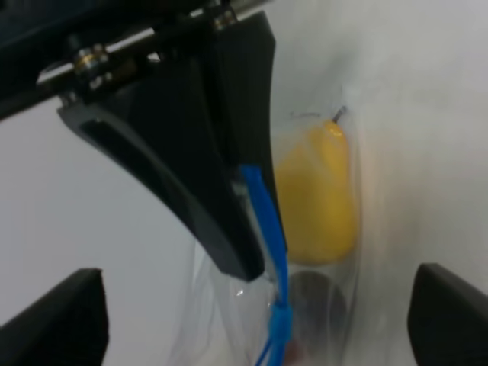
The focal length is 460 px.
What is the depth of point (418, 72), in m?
0.261
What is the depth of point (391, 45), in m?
0.276
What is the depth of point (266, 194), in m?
0.135
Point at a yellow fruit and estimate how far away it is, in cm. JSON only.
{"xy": [317, 210], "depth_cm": 24.5}
